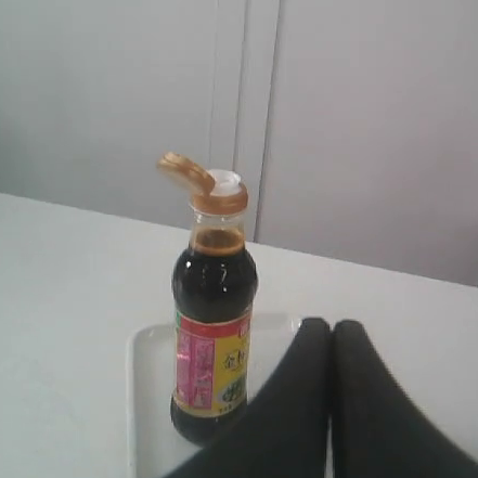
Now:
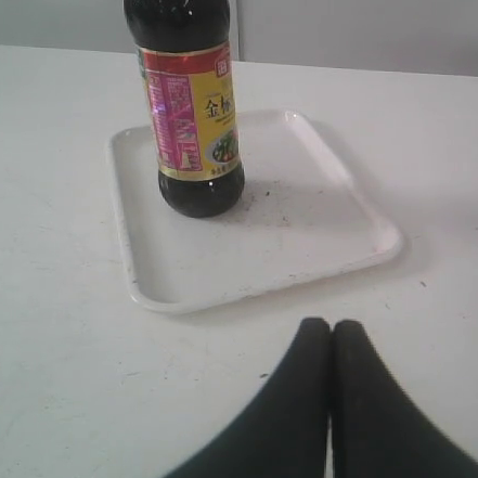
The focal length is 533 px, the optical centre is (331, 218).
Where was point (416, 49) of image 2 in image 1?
[418, 222]
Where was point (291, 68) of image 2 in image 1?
[301, 258]
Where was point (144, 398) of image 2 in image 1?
out of view
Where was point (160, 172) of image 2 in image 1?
[174, 401]
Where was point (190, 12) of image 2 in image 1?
[224, 289]
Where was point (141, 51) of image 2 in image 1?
[178, 313]
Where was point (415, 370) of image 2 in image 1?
out of view
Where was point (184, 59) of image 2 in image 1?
[213, 327]
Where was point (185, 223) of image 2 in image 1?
[187, 445]
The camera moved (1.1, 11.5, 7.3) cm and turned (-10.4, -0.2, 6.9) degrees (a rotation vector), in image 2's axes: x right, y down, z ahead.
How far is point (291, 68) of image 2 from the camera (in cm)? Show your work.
Same point in image 1: (301, 258)
Lens distortion: small
Corrected for the turn = (301, 258) rotated by (10.4, 0.2, -6.9) degrees = (302, 164)
Disparity in y = 164 - 68 = 96 px
Pixels from centre = 164 - 218 = -54 px
Depth = (focal length * move down - pixels from centre * move ahead) / disparity = (533 * 11.5 - (-54) * 7.3) / 96 = (6129.5 - (-394.2)) / 96 = 6523.7 / 96 = 68.0 cm
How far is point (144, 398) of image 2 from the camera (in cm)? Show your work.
Same point in image 1: out of view, so can't triangulate
Estimated depth ≈ 28.9 cm
